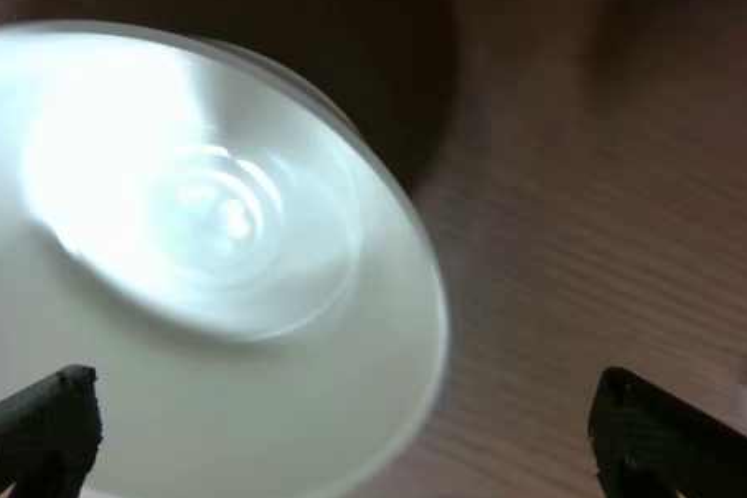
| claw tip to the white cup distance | 3.0 inches |
